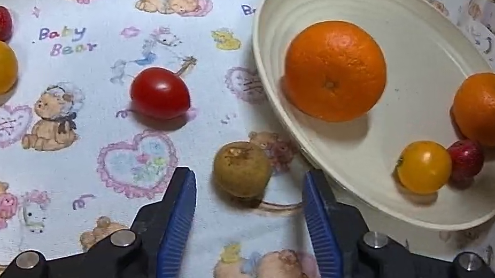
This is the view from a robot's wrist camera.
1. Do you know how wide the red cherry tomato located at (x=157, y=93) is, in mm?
27 millimeters
